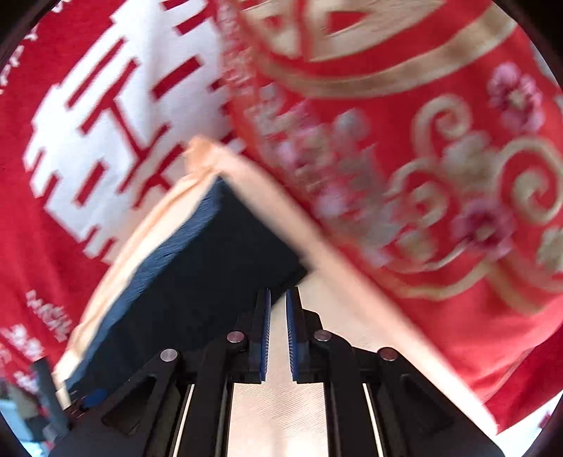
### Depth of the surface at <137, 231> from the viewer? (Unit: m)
around 0.297 m

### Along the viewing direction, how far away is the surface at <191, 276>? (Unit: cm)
around 23.6 cm

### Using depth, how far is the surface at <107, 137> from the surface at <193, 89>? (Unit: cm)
around 12.9 cm

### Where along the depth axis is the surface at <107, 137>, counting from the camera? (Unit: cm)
around 19.3 cm

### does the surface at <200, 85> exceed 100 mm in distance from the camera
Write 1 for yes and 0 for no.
1

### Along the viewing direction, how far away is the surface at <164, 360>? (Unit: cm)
around 6.2 cm

